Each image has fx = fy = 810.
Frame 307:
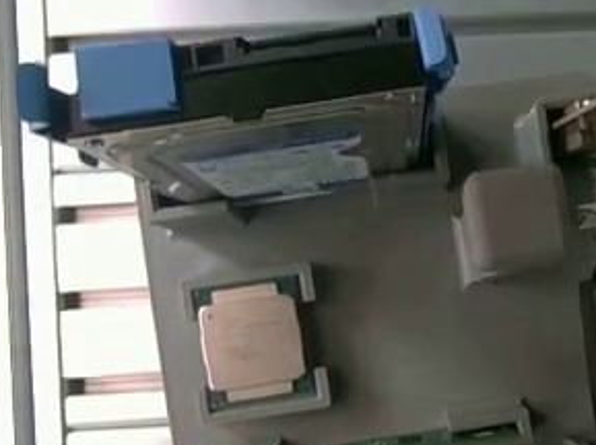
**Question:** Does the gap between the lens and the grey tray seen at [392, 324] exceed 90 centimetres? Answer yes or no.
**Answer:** no

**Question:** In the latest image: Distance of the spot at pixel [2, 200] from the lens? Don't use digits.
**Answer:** forty centimetres

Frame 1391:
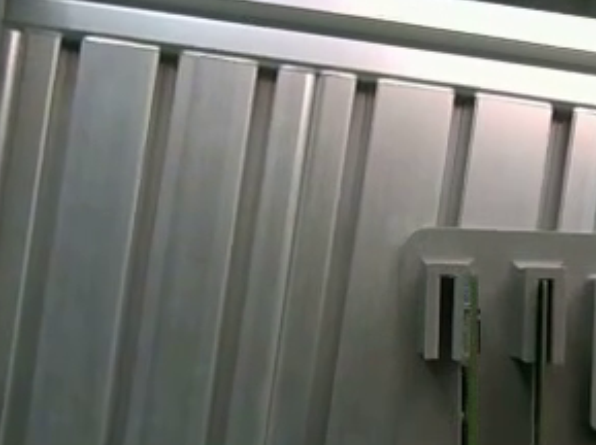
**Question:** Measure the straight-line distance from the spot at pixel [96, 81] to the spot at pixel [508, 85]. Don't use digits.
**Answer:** sixteen centimetres

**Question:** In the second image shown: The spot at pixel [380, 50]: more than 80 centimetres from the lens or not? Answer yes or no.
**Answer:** no

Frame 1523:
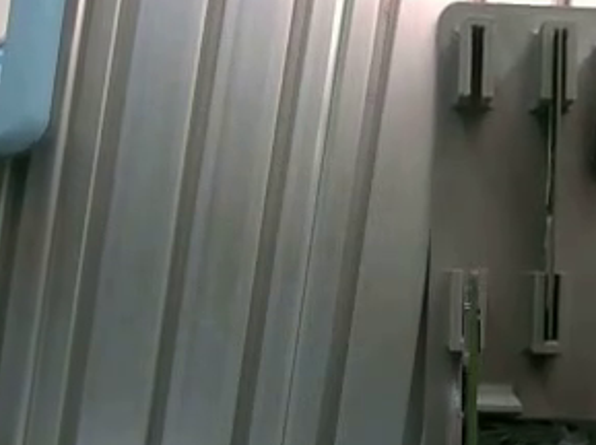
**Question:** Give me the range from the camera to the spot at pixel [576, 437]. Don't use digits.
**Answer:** thirty centimetres

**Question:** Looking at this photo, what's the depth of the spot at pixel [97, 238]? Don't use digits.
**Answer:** thirty-nine centimetres

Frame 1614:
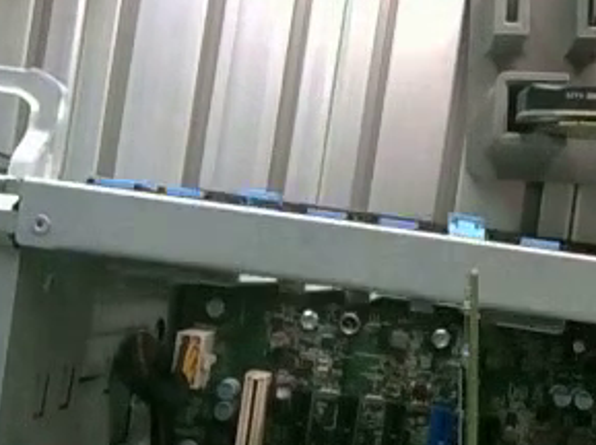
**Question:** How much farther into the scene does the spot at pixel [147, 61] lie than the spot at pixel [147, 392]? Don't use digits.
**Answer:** nine centimetres

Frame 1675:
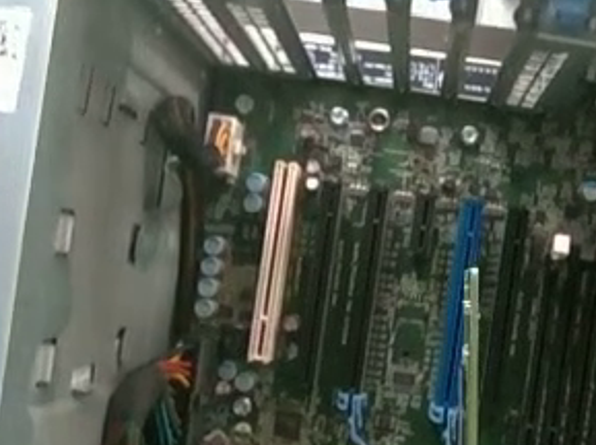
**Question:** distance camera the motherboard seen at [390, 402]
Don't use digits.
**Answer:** thirty-five centimetres

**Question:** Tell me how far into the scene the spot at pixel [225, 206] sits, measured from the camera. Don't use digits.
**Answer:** thirty-seven centimetres

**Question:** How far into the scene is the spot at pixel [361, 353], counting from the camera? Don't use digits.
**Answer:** thirty-five centimetres

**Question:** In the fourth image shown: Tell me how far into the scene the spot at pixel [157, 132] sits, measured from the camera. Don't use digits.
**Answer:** thirty-nine centimetres

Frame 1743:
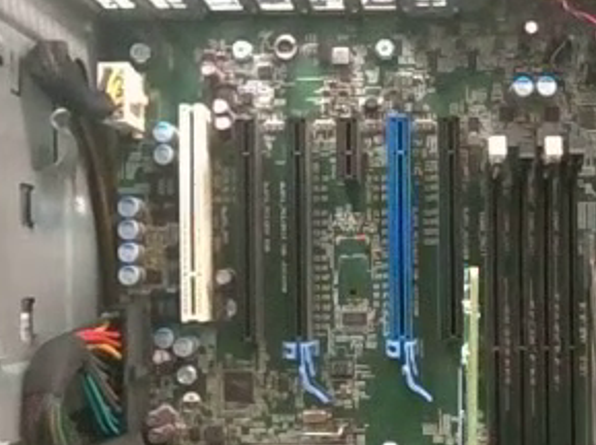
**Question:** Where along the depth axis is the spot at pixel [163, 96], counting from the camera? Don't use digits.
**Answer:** thirty-five centimetres

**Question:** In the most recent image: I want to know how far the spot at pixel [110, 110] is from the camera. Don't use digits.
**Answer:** thirty-one centimetres

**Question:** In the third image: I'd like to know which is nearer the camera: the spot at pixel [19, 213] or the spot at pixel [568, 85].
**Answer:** the spot at pixel [568, 85]

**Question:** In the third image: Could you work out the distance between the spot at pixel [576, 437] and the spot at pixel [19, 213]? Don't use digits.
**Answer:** twenty-seven centimetres

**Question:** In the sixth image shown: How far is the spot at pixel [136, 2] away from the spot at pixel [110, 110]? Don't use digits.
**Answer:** five centimetres

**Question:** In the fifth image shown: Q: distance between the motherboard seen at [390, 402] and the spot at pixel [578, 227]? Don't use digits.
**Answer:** eleven centimetres

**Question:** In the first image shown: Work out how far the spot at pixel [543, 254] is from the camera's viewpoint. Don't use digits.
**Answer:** twenty-three centimetres

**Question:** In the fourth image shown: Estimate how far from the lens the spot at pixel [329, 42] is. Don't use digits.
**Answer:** thirty-eight centimetres

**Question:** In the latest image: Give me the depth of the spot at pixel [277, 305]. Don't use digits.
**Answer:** thirty-four centimetres

